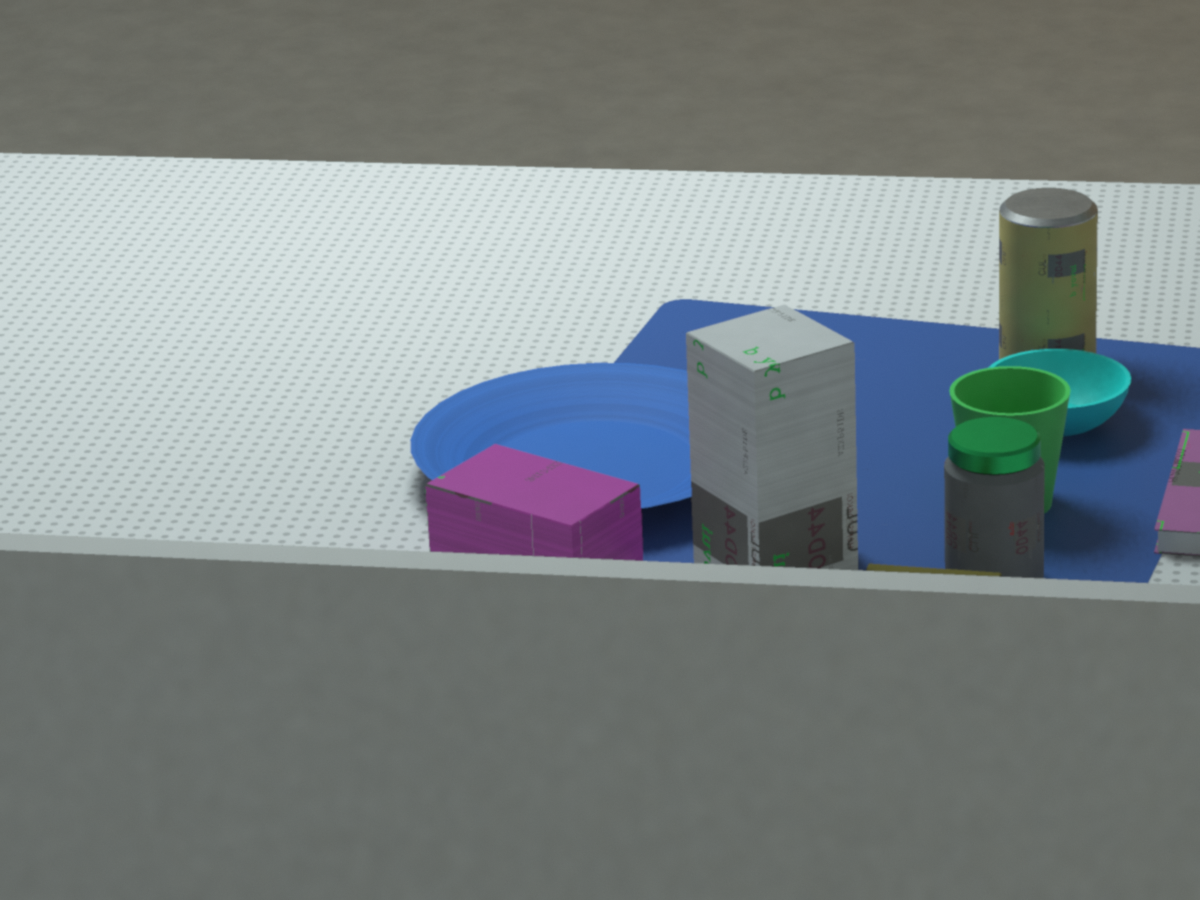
### distance pixel (991, 523) and the box @ (773, 443)
It comes to 0.5ft.

### Do you think pixel (873, 291) or the jar @ (994, 498) is closer to the camera?
The jar @ (994, 498) sits closer.

### Report the point-to-point distance between the can @ (1047, 271) and pixel (734, 220).
1.3ft or so.

### need distance the jar @ (994, 498) to pixel (101, 448)
My estimate is 2.1ft.

